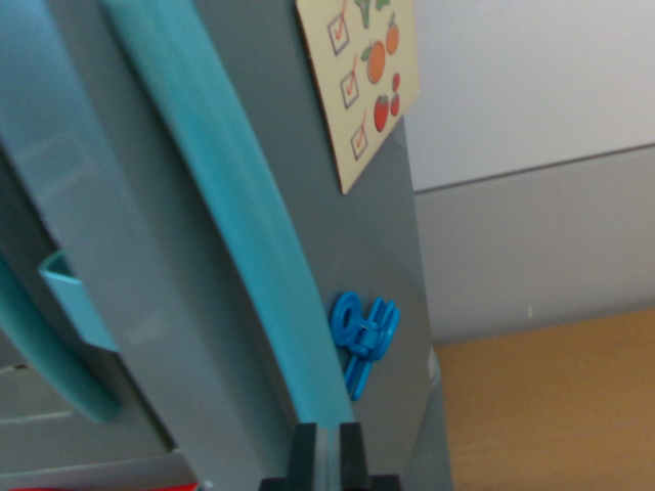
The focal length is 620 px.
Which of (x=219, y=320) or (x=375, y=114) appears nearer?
(x=219, y=320)

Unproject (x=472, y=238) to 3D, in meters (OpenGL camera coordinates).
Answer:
(0.116, 0.011, -0.514)

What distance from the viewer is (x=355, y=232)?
0.25 meters

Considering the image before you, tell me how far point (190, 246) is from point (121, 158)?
1.19 inches

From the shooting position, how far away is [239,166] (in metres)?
0.15

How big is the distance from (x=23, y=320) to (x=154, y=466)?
0.530 feet

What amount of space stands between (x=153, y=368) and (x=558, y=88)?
14.08 inches

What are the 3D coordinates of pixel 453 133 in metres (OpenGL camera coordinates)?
(0.090, 0.087, -0.460)

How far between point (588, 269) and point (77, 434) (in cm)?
41.2

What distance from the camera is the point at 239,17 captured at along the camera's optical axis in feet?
0.54

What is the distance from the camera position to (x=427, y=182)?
1.590 ft

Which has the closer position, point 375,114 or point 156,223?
point 156,223

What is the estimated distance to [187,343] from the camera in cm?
17.9

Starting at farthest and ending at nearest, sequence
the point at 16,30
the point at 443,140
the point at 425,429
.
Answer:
the point at 443,140
the point at 425,429
the point at 16,30

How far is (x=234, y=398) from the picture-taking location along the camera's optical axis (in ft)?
0.62

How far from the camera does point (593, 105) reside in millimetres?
450

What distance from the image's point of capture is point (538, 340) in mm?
545

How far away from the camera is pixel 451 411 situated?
1.682 ft

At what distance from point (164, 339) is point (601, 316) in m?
0.46

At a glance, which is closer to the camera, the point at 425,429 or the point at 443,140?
the point at 425,429

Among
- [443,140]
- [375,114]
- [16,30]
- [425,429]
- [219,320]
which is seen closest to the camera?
[16,30]

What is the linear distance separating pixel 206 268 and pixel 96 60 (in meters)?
0.06

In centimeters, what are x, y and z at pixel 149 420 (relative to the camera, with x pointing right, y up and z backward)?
(-10.6, -9.9, -36.7)
